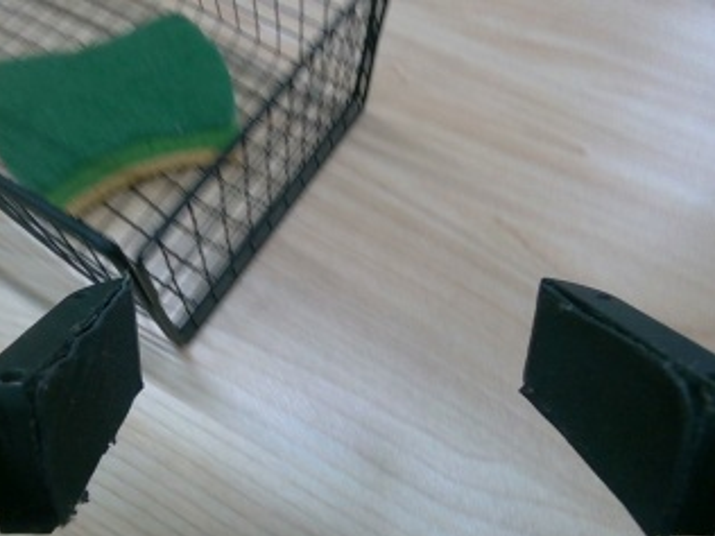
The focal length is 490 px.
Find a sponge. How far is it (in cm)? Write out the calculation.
Location: (109, 114)
Edges: (93, 48), (130, 183)
Apparent span = √((130 - 93)² + (183 - 48)²) = 140 px
Real span ≈ 6.2 cm
Distance from the camera = focal length · real span / apparent span = 490 · 6.2 / 140 = 21.7 cm
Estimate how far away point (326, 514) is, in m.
0.162
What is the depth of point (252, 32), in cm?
25.6
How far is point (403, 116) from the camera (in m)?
0.236
